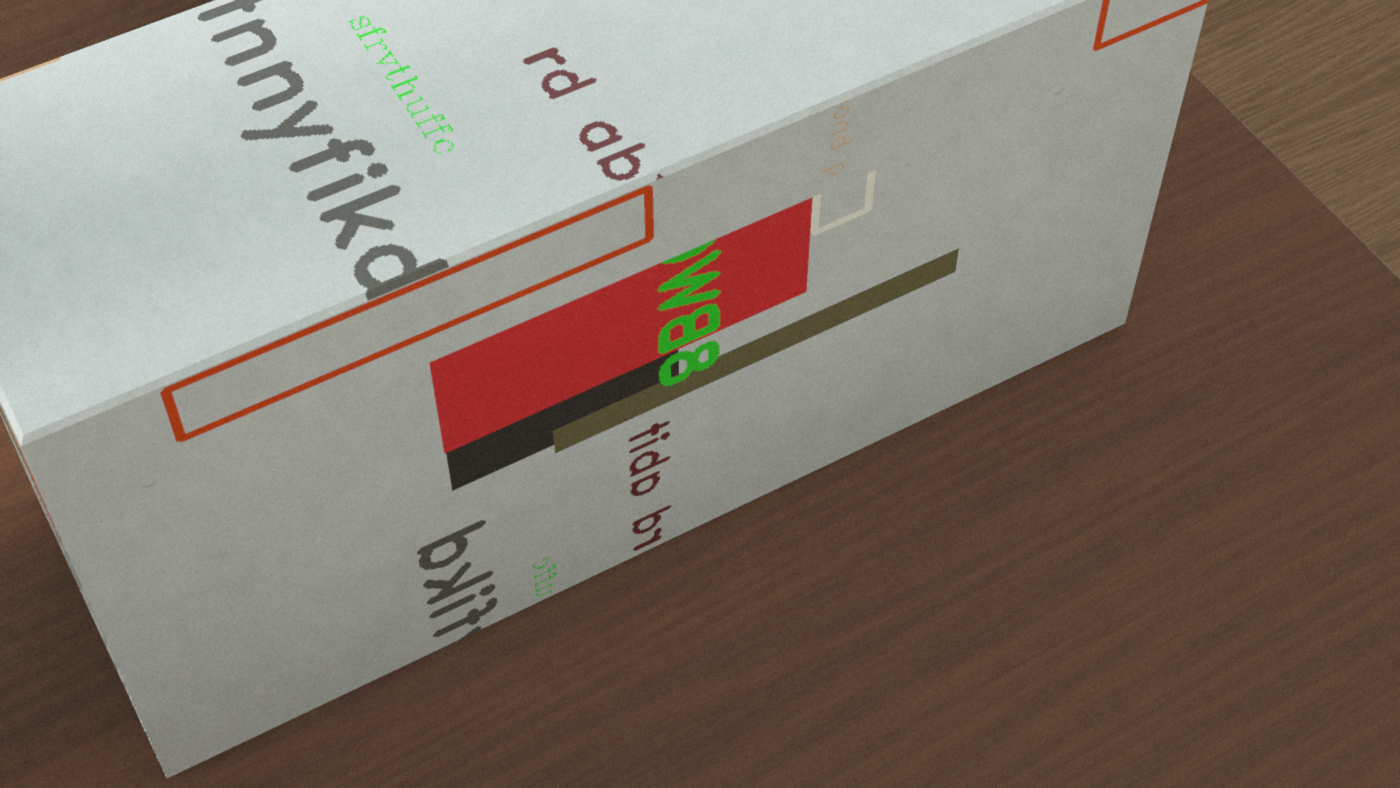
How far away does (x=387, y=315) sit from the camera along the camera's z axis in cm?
27.7

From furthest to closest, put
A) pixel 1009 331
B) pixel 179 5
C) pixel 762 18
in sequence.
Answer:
pixel 179 5 → pixel 1009 331 → pixel 762 18

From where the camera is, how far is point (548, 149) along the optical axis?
11.29 inches

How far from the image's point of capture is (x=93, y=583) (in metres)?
0.286

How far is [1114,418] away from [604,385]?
4.07 inches

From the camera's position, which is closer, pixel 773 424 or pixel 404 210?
pixel 404 210

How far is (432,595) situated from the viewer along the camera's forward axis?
33.1cm

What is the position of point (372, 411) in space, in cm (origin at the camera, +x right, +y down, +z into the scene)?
(-4.4, 0.2, 29.0)

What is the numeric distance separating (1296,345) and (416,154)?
0.173 meters

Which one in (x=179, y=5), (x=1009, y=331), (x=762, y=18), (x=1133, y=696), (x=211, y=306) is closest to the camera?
(x=211, y=306)

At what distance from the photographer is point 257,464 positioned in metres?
0.285

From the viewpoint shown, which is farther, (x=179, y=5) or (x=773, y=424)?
(x=179, y=5)

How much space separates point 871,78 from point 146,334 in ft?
0.335

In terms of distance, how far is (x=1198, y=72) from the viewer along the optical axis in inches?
55.81

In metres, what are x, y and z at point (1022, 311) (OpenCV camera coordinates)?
(0.054, -0.014, 0.361)

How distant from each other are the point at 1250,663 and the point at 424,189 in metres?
0.154

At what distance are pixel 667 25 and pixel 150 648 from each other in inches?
4.45

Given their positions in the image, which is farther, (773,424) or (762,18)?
(773,424)

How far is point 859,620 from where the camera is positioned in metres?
0.348

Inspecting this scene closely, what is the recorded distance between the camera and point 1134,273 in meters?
0.371

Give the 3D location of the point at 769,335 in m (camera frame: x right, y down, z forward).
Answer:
(0.010, -0.009, 0.326)

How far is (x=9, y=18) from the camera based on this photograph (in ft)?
1.409

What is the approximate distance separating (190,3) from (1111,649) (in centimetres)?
22.3
